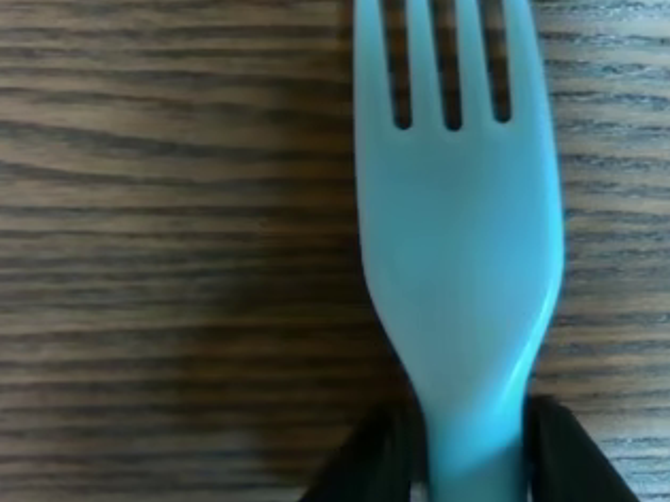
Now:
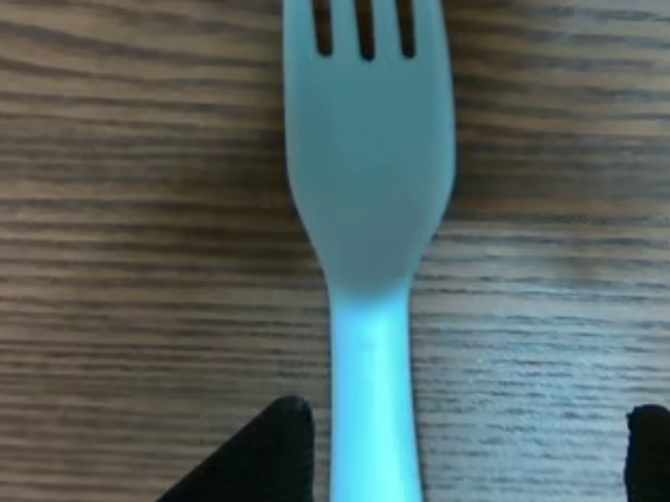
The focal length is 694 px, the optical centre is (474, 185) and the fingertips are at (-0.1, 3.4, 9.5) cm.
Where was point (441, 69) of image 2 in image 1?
[543, 129]
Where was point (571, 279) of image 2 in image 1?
out of view
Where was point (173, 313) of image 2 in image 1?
[227, 463]
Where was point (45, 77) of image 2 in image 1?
[79, 186]
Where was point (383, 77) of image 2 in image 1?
[473, 146]
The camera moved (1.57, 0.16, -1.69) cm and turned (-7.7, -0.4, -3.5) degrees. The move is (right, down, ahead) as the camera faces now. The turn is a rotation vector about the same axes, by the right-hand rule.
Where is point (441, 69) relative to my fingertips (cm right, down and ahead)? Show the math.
Same point in image 1: (543, 129)
Lens distortion: small
Without the rotation = (543, 129) rotated by (7.7, 0.4, 3.5) degrees = (556, 38)
Disparity in x = 556 − 441 = 115 px
Pixels from centre = 556 − 474 = 82 px
Depth = (focal length × move right − pixels from centre × move ahead) / disparity = (694 × 1.57 − 82 × (-1.69)) / 115 = (1089.58 − (-138.58)) / 115 = 1228.16 / 115 = 10.7 cm
Right of the camera = (x − centre x) × depth / focal length = (441 − 474) × 10.7 / 694 = -0.5 cm
Down from the camera = (y − centre y) × depth / focal length = (69 − 185) × 10.7 / 694 = -1.8 cm
Offset = (right, down, depth) − fingertips = (-0.5, -1.8, 10.7) − (-0.1, 3.4, 9.5) = (-0.4, -5.2, 1.2) cm
Between the fingers? no
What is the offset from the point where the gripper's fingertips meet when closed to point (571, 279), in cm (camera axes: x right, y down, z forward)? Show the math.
Same point in image 1: out of view, so can't triangulate
Depth ≈ 11.6 cm
Right of the camera = (x − centre x) × depth / focal length = (571 − 474) × 11.6 / 694 = 1.6 cm
Down from the camera = (y − centre y) × depth / focal length = (279 − 185) × 11.6 / 694 = 1.6 cm
Offset = (right, down, depth) − fingertips = (1.6, 1.6, 11.6) − (-0.1, 3.4, 9.5) = (1.7, -1.8, 2.1) cm
Between the fingers? no
